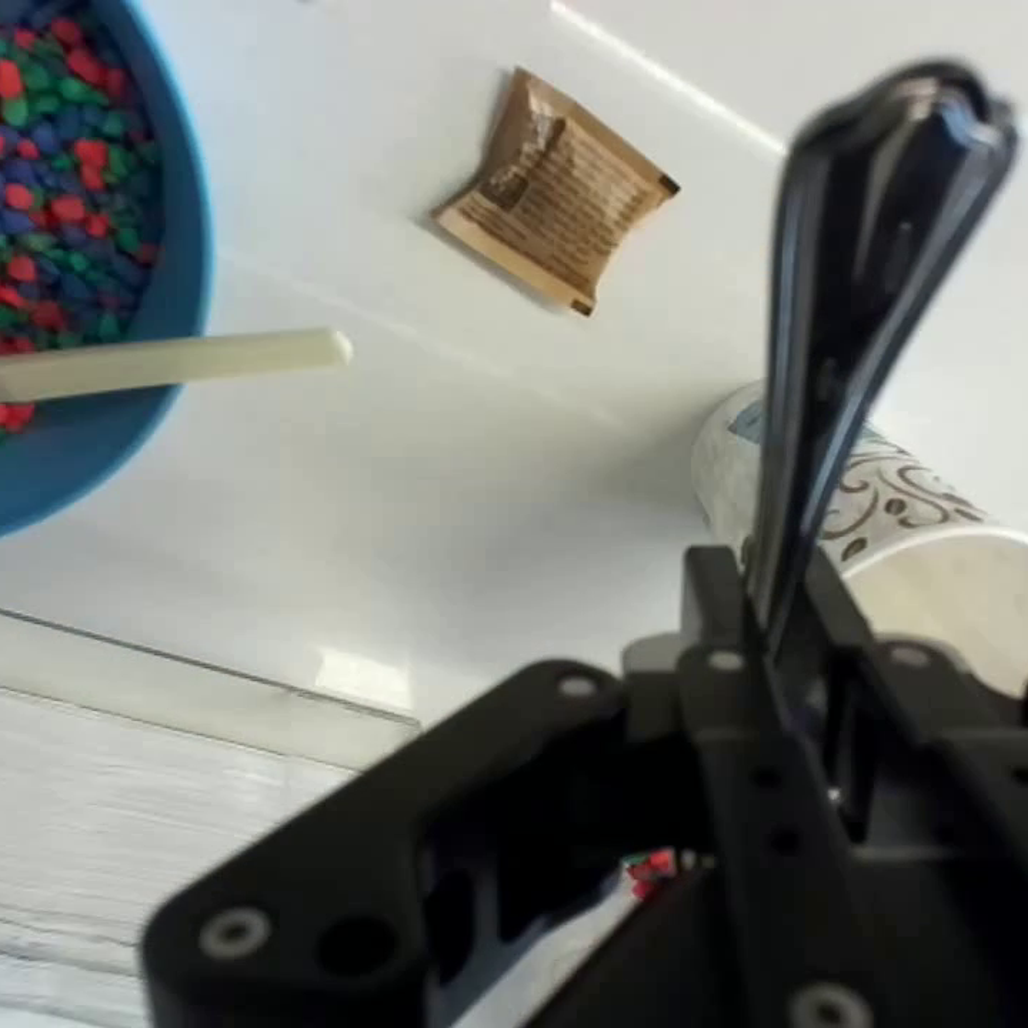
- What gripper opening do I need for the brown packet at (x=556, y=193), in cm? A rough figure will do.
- 5 centimetres
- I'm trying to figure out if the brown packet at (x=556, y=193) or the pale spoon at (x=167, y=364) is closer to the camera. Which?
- the pale spoon
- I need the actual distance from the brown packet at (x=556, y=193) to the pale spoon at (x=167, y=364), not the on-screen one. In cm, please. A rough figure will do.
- 12 centimetres
